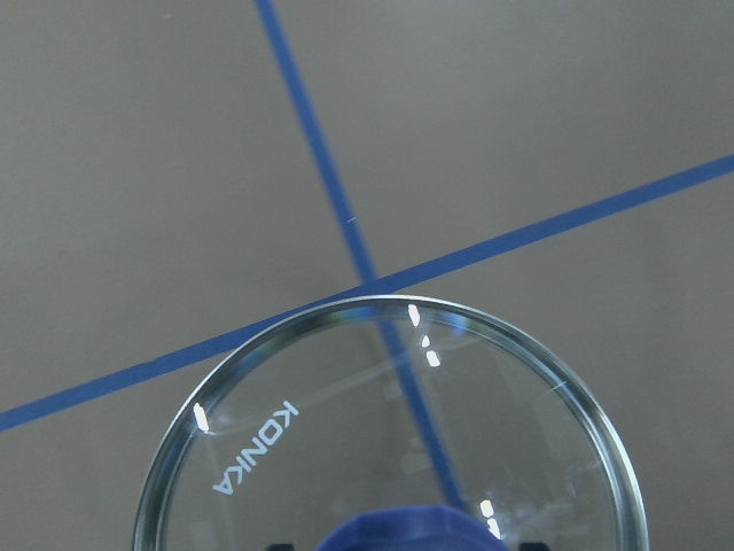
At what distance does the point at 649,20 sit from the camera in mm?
322

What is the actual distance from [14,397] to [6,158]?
14.3 cm

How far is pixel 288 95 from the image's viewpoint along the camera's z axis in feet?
1.06

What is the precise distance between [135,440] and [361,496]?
0.13 meters

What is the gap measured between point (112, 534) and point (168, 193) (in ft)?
0.64

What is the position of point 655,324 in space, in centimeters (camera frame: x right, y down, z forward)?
(16.4, 2.6, 30.3)

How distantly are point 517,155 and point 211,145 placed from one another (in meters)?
0.18

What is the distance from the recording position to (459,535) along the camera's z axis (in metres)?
0.17

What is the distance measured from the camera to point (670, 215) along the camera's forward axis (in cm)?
30.9

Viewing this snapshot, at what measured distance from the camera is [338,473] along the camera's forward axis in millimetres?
288

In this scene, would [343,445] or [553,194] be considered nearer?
[343,445]

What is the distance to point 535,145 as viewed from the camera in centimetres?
31.5

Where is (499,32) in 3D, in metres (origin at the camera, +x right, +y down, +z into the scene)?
(0.080, -0.149, 0.323)

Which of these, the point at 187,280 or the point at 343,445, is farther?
the point at 187,280

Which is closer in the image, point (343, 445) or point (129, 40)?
point (343, 445)

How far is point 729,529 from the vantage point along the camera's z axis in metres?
0.29

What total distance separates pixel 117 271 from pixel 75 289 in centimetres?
2.7

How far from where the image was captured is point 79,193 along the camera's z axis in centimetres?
31.9

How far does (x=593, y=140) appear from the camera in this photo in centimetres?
31.5

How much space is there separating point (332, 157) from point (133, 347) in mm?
160

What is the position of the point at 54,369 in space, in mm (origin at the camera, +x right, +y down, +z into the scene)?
(-181, 53, 308)
